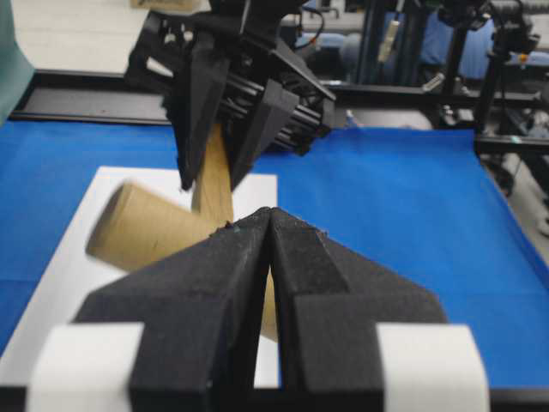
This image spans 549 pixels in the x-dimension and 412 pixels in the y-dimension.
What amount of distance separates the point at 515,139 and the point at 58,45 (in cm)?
271.0

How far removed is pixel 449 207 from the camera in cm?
63.8

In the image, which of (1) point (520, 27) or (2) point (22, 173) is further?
(1) point (520, 27)

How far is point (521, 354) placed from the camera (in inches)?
3.46

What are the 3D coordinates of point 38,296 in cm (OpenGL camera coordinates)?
(-3.9, -1.6, -9.4)

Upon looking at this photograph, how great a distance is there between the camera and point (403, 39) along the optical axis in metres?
1.79

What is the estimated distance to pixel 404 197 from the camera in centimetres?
64.9

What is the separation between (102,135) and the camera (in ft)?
2.44

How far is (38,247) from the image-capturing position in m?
0.54

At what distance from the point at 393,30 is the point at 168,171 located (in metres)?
1.30

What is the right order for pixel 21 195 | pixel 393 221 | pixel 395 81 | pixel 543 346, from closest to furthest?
pixel 543 346, pixel 393 221, pixel 21 195, pixel 395 81

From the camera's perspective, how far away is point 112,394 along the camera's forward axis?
0.05 metres

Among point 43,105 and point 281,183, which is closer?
point 281,183

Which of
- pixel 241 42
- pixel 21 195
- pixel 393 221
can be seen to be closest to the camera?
pixel 393 221

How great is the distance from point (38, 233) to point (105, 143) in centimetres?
19.8

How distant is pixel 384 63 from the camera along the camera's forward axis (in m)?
1.85

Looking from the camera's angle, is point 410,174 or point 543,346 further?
point 410,174

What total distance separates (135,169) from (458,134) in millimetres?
449

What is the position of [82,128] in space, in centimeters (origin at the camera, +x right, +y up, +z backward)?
(-25.3, 10.3, -75.7)

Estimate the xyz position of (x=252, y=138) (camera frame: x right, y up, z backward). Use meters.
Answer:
(-0.007, 0.033, -0.284)

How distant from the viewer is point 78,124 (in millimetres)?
766

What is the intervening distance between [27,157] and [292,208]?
34.2 centimetres

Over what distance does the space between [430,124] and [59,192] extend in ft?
1.82
